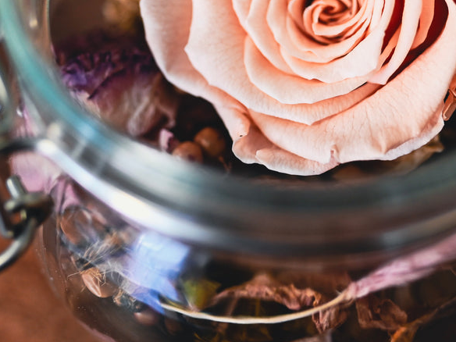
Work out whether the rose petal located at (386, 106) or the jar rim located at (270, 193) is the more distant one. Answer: the rose petal
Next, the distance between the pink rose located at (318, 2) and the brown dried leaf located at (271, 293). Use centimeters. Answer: 4.8 cm
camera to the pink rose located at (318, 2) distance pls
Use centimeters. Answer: 18.1 cm
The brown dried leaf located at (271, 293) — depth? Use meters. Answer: 0.171 m
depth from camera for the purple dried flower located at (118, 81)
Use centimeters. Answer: 19.4 cm
